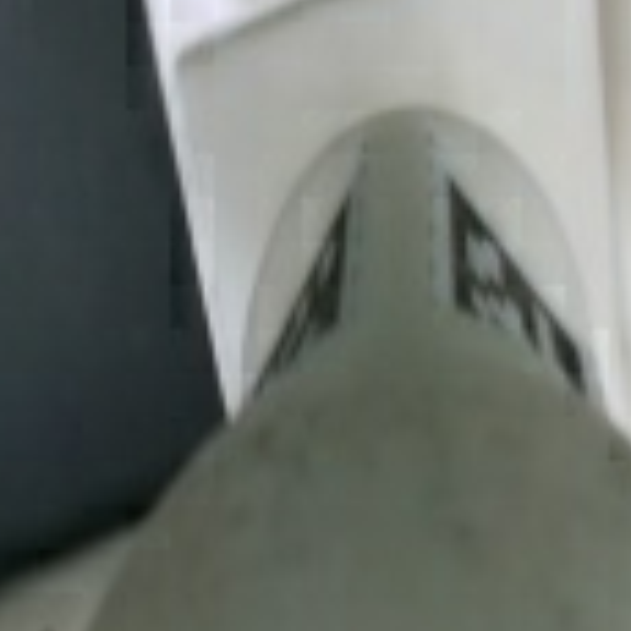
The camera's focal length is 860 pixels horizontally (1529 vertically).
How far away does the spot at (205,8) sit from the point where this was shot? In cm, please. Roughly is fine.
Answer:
17 cm
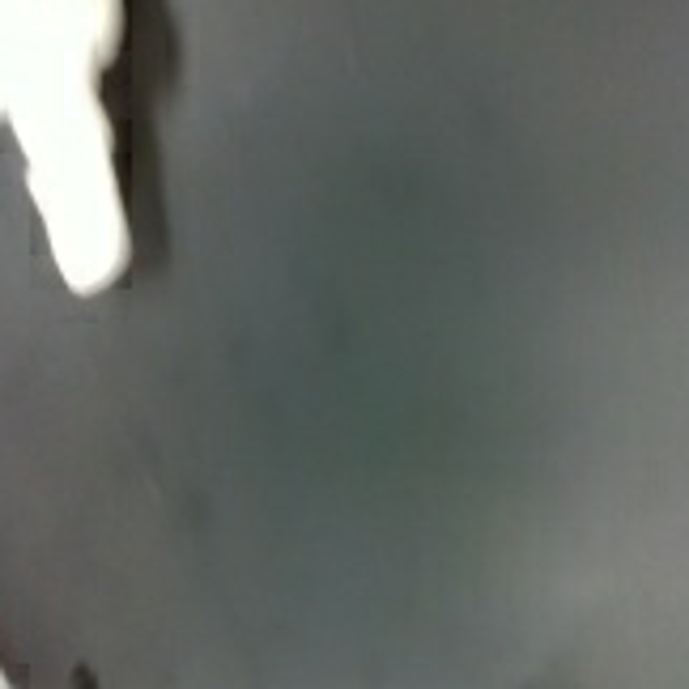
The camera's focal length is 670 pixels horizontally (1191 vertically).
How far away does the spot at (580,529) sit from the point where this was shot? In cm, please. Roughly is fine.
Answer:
24 cm
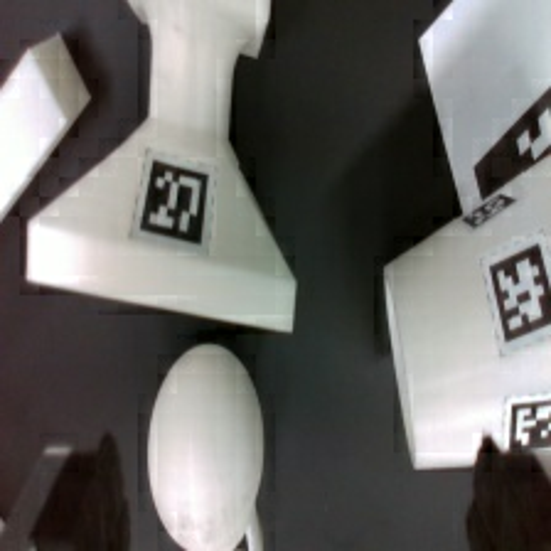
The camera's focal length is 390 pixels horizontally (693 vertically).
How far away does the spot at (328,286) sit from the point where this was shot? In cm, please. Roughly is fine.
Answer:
23 cm
